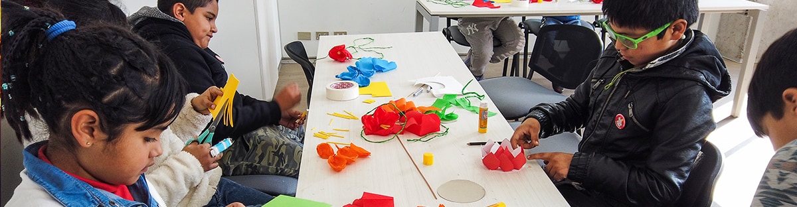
<question>how far between the jacket zipper seen at (601, 113) and the green eyeglasses seen at (633, 40)
a: 0.32m
b: 0.20m</question>
<answer>b: 0.20m</answer>
<question>What distance is the jacket zipper seen at (601, 113) from the camera at?
a: 3.37m
b: 1.59m</question>
<answer>b: 1.59m</answer>
<question>Camera-to-green eyeglasses range?
a: 0.42m
b: 2.77m
c: 0.79m
d: 1.48m</question>
<answer>d: 1.48m</answer>
